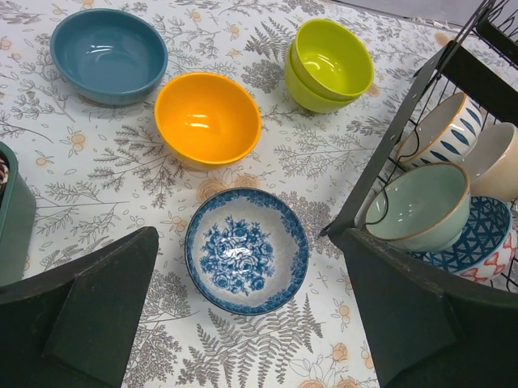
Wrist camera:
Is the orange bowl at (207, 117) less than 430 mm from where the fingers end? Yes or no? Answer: Yes
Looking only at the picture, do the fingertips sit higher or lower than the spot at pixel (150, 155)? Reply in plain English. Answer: In the picture, the fingertips appear lower than the spot at pixel (150, 155).
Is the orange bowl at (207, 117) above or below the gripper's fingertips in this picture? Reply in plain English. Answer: In the picture, the orange bowl at (207, 117) is above the gripper's fingertips.
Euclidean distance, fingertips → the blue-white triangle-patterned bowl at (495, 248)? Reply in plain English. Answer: Distance from the fingertips to the blue-white triangle-patterned bowl at (495, 248): 283 mm.
